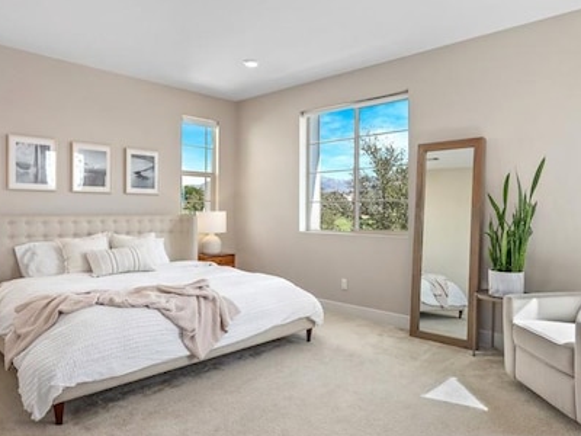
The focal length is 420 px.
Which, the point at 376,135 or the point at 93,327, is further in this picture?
the point at 376,135

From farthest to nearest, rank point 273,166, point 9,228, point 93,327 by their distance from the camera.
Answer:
1. point 273,166
2. point 9,228
3. point 93,327

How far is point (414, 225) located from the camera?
4092 mm

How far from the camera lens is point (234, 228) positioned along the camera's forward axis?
6.04m

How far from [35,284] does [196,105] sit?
3037 mm

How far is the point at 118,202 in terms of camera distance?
4.88 m

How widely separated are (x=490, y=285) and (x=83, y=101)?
4381 millimetres

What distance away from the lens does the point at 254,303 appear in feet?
10.9

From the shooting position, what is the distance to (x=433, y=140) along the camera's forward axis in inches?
159

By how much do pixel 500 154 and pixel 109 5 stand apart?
337cm

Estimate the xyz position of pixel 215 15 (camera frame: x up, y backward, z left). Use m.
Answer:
(1.60, -3.34, 0.58)

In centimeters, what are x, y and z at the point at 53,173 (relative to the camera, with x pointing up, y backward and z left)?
(46, -440, 242)

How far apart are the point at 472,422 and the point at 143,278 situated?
2.79 m

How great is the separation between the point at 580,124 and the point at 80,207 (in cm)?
473

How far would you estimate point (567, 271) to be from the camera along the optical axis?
10.6ft

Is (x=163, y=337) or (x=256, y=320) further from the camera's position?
(x=256, y=320)

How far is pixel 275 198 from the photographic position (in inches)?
217

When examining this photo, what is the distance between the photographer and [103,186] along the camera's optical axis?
15.6 ft

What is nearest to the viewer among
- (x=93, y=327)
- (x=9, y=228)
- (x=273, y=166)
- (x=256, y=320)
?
(x=93, y=327)

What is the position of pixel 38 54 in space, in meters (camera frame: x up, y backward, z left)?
(1.61, -4.24, 2.48)

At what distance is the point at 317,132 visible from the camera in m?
5.18

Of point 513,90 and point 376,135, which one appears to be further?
point 376,135

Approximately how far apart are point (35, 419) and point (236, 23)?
3060mm
